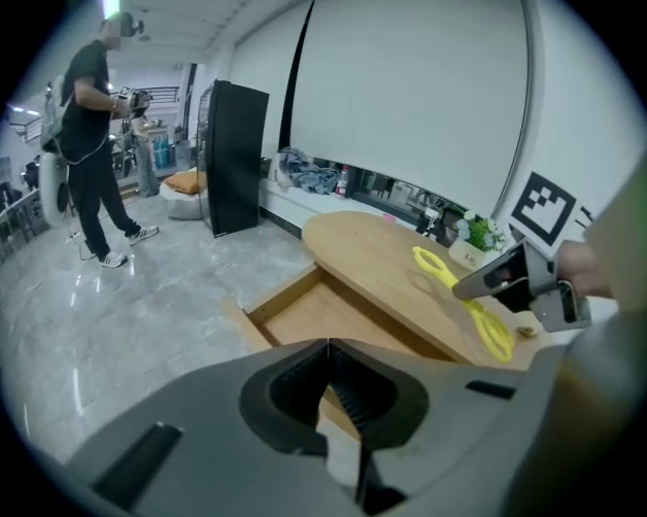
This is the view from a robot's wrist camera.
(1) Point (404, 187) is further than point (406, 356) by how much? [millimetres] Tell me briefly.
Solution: Around 860mm, I think.
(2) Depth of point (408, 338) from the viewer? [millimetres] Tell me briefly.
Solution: Close to 280mm.
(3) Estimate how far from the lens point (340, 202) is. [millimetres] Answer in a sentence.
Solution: It's 1007mm away.
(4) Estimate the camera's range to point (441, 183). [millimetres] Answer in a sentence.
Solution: That's 646mm.
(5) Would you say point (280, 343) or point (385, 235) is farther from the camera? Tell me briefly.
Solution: Looks like point (385, 235).
